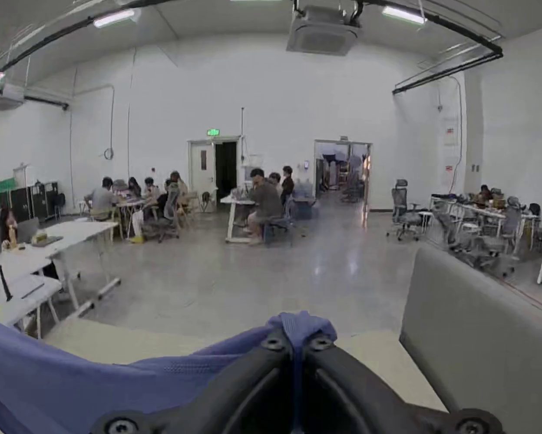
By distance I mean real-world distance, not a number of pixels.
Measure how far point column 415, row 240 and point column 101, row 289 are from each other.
524.4 cm

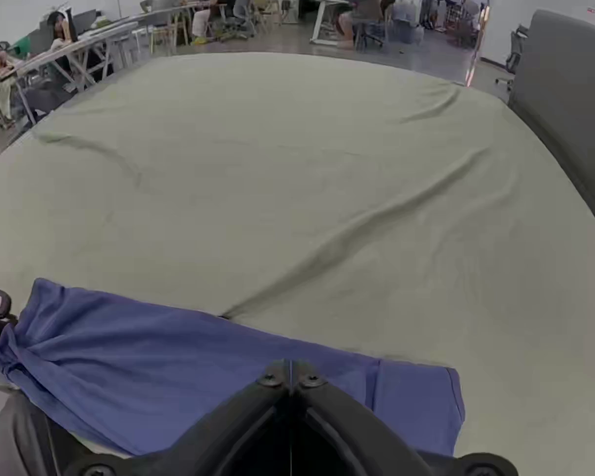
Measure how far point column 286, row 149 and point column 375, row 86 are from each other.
54.0 cm

